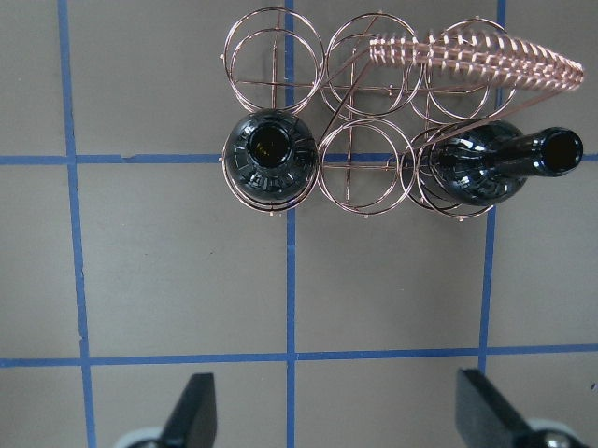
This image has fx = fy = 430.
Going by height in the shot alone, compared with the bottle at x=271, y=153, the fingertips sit lower.
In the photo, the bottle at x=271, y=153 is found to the left of the gripper.
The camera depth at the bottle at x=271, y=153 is 9 in.
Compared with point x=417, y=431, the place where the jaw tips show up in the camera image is higher.
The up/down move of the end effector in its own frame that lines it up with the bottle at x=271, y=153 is 4 in up.
